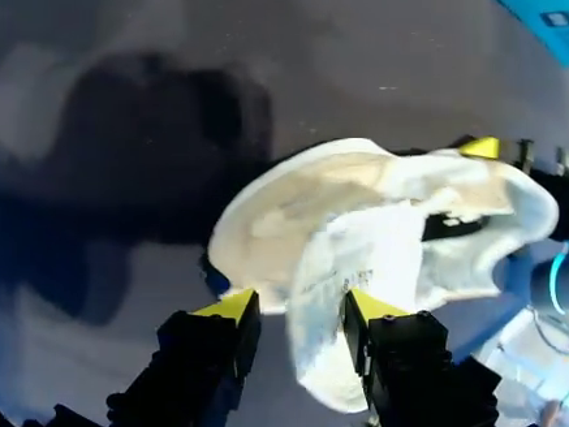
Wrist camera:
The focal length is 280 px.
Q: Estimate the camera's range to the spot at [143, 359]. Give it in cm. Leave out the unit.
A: 20.9
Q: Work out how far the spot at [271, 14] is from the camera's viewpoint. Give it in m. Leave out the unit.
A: 0.155
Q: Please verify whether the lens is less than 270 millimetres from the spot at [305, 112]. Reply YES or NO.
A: YES
